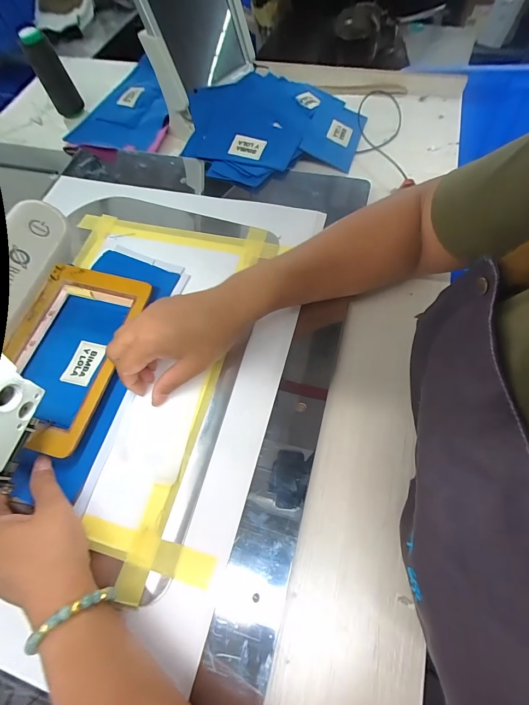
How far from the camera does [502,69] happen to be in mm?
615

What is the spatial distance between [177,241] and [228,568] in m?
0.36

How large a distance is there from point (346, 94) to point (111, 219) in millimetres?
454

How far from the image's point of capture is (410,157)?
0.48m

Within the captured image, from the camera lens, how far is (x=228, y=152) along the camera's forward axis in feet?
1.57

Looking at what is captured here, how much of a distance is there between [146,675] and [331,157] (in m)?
0.59

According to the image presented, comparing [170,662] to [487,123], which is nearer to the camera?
[170,662]

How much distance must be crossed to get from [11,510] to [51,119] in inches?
26.44

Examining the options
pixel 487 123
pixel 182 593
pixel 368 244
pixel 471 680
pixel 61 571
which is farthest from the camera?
pixel 487 123

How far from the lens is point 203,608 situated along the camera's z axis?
0.829ft

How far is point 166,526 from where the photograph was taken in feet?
0.93

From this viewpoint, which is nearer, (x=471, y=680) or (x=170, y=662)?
(x=471, y=680)

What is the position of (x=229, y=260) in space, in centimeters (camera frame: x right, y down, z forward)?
(-4.4, -11.3, 39.9)

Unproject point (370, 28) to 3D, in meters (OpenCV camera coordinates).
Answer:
(0.343, -1.053, 1.045)

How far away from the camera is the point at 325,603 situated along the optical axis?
0.863 feet

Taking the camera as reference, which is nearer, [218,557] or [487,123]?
[218,557]

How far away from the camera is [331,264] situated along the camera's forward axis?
31.6cm

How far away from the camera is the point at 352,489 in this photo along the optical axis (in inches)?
11.57

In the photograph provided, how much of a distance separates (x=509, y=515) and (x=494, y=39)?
2.48 meters

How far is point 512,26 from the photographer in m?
1.61

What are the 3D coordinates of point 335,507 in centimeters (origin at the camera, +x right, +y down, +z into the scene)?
(6.4, 13.9, 28.8)

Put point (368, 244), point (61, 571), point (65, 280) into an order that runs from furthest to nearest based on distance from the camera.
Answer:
point (65, 280) → point (368, 244) → point (61, 571)

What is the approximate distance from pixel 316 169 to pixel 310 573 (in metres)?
0.50
